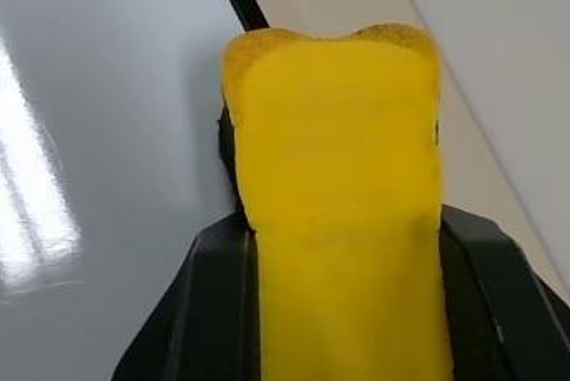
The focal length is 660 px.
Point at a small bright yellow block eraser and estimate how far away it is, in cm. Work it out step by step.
Location: (334, 115)
Edge pixels: (260, 276), (439, 265)
Apparent span = sqrt((439 - 260)^2 + (276 - 265)^2) = 179 px
True span: about 2.3 cm
Depth = focal length * true span / apparent span = 660 * 2.3 / 179 = 8.5 cm
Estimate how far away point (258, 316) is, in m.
0.077
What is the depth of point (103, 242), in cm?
10.0
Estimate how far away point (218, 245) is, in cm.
8.5
